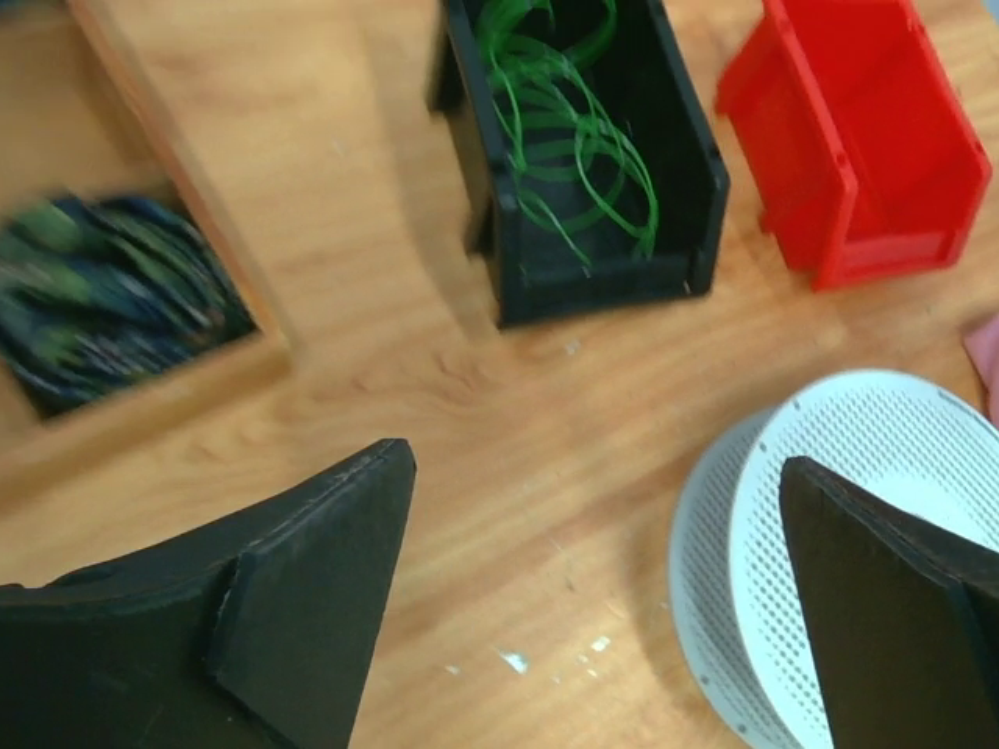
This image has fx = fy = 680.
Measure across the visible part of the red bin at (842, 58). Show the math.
Real size ≈ 13.2 cm
Edges: (752, 173), (955, 95)
Size in the image = √((955 − 752)² + (173 − 95)²) = 217 px
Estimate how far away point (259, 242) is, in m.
0.328
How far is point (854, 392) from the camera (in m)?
0.336
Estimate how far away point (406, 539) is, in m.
0.310
